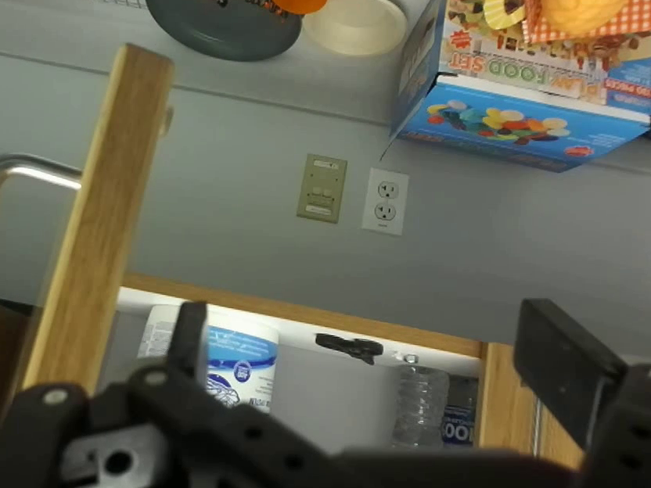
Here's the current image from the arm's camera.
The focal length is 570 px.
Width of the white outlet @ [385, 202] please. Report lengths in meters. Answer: Close to 0.073m.
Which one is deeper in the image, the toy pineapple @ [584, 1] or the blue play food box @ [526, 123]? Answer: The more distant is the blue play food box.
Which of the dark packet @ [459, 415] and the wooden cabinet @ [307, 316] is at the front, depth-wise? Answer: The wooden cabinet is closer to the camera.
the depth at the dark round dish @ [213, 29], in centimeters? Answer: I'd estimate 98.5cm.
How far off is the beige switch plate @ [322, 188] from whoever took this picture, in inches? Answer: Approximately 39.4in.
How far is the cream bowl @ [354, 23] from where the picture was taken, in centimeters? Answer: I'd estimate 92.2cm.
